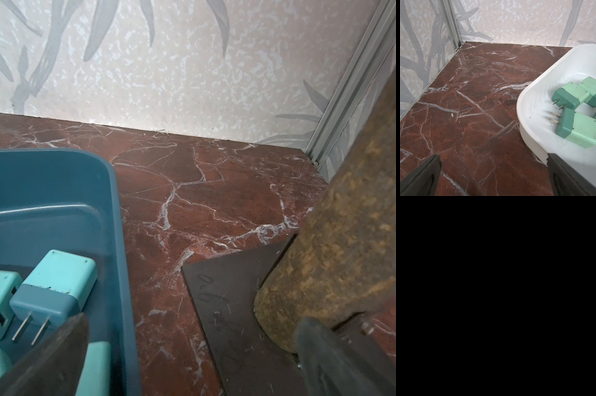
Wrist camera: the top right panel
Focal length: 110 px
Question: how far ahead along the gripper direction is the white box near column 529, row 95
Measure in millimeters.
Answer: 91 mm

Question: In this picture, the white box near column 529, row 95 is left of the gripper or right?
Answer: right

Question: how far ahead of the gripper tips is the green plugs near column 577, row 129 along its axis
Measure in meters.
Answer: 0.057 m

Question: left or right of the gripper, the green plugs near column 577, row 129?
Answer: right

